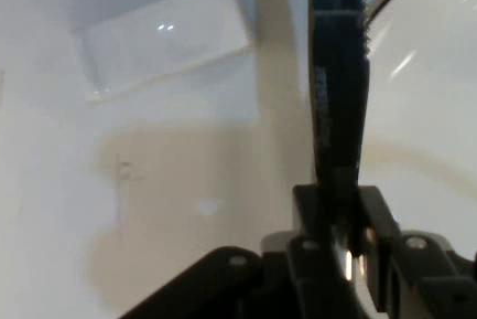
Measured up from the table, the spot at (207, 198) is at 0.000 m.
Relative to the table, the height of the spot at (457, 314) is 0.171 m.
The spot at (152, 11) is 0.017 m above the table.
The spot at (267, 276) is 0.145 m above the table.
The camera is 0.280 m above the table.
